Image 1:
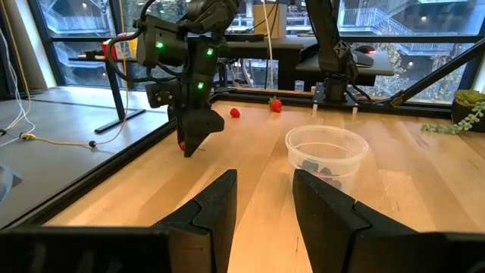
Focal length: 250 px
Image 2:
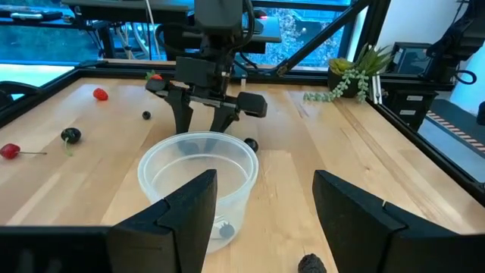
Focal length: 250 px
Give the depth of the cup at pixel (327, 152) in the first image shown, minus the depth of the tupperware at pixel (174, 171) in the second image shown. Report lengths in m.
0.126 m

